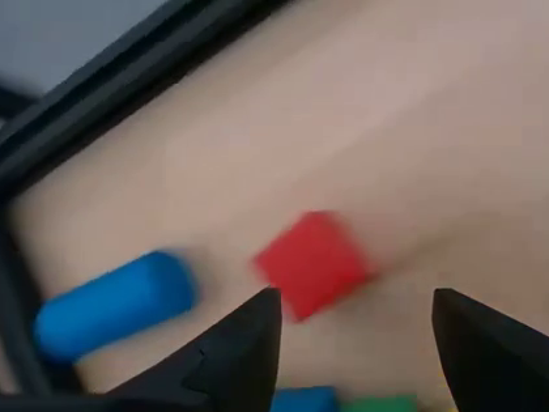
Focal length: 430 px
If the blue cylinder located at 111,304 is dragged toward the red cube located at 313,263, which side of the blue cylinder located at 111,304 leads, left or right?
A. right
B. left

A

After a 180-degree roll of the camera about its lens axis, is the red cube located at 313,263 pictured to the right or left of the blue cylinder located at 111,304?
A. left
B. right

A

